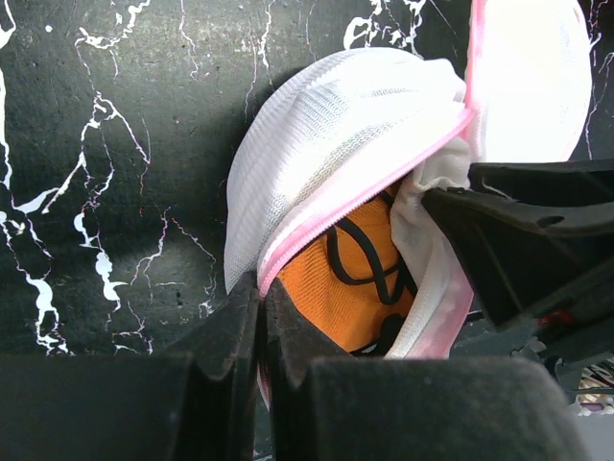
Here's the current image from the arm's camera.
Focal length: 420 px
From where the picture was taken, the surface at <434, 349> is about 8.5 in away.
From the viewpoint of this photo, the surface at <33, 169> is 7.5 in away.
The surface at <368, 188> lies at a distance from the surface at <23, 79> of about 6.6 in.
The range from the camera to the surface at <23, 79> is 7.1 in.
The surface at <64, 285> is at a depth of 8.2 in.
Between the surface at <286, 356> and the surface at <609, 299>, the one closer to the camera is the surface at <286, 356>.
